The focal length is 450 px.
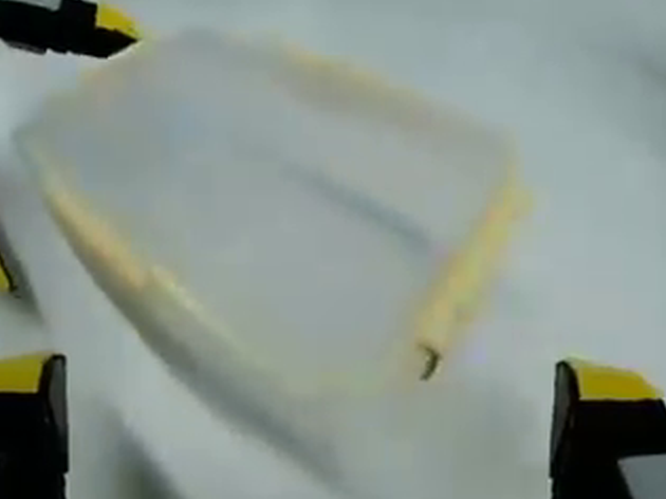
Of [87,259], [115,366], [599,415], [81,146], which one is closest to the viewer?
[599,415]

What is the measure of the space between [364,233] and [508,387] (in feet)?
0.303

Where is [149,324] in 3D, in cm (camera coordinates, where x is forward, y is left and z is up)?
(16.9, 7.3, -3.3)

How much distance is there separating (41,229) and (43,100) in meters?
0.155

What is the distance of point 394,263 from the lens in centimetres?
18.9

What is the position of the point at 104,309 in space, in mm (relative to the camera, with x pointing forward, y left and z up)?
(172, 96, -29)

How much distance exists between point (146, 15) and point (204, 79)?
186mm

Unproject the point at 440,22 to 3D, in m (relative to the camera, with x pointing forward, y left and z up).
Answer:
(0.357, -0.101, 0.200)

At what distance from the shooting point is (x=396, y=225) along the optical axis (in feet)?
0.667

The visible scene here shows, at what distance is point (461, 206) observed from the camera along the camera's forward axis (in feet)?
0.691

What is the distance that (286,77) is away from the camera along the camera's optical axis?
0.292m

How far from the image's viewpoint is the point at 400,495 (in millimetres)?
129

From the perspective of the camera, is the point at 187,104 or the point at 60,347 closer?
the point at 60,347

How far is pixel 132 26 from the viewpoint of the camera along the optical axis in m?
0.217

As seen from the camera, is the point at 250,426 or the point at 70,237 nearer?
the point at 250,426

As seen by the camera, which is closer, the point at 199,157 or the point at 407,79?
the point at 199,157

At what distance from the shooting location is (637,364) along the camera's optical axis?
15.0cm

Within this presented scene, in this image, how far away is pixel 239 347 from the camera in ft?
0.539

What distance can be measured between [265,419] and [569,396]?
0.324ft

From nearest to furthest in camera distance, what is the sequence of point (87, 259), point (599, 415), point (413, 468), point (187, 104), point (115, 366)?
point (599, 415), point (413, 468), point (115, 366), point (87, 259), point (187, 104)

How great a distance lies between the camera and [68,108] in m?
0.275

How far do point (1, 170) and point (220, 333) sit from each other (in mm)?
200

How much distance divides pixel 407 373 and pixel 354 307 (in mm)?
35
